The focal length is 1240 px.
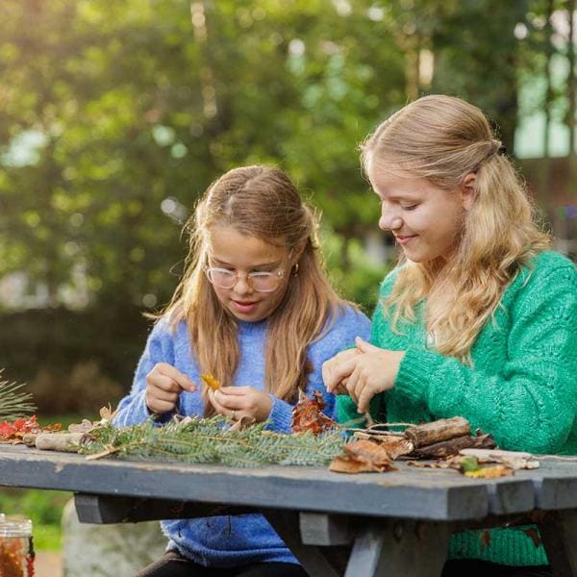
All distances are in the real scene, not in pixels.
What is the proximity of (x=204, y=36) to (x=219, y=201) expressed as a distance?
9.29 m

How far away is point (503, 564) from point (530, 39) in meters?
5.15

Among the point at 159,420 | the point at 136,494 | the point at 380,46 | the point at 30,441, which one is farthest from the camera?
the point at 380,46

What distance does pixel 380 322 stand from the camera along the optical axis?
3500 millimetres

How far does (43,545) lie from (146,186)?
17.0 feet

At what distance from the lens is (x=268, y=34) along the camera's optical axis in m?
13.8

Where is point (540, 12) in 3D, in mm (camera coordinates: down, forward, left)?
(-1718, 7727, -1569)

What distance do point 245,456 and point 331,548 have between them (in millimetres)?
294

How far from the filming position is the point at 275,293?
11.7ft

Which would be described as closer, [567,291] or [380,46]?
[567,291]

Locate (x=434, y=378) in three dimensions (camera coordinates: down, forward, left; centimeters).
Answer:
(21, 285, -33)

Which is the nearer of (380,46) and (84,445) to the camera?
(84,445)

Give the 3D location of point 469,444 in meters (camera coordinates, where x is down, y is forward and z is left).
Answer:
(0.33, 2.59, -0.38)

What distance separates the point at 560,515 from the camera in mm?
2680

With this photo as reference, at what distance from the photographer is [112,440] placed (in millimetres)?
2529

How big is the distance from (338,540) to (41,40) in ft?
34.5

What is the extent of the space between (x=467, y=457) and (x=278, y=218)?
4.57 feet

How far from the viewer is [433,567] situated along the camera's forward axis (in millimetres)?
2441

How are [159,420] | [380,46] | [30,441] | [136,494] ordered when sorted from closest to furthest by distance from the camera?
[136,494] → [30,441] → [159,420] → [380,46]

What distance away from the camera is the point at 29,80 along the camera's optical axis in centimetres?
1225

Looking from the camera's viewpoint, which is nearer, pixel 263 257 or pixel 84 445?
pixel 84 445

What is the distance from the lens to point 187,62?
12.4 metres

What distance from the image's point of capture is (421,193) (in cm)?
313
